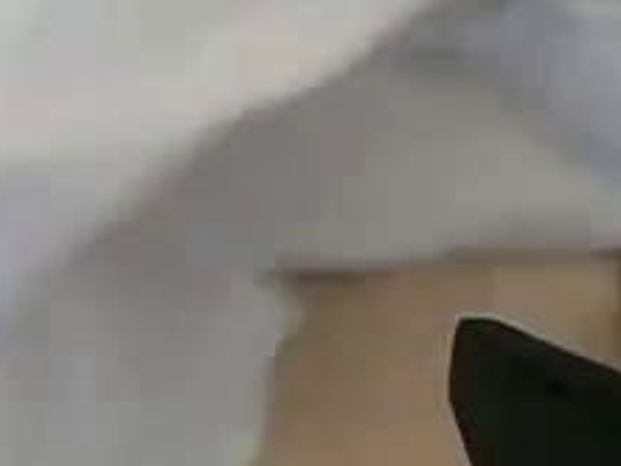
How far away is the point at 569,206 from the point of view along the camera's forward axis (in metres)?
0.322

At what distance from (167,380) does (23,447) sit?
0.040m

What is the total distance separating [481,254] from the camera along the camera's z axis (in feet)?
0.973

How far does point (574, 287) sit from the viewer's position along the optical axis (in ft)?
1.037

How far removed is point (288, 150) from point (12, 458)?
0.117 m

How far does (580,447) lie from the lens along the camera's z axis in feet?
0.295

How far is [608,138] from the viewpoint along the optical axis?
329mm

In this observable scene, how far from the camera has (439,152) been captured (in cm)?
29.5

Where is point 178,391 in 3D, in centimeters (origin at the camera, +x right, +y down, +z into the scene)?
(-3.2, 3.8, 21.7)

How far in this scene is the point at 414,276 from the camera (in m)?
0.278

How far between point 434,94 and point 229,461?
0.457 feet

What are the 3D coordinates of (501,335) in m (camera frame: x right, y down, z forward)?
(0.020, 0.011, 0.106)

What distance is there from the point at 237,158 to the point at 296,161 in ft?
0.067

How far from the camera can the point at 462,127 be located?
30.3 cm

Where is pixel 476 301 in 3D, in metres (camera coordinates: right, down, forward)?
(0.047, 0.020, 0.287)

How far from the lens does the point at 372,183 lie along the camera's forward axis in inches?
10.92

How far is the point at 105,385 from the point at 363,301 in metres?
0.085
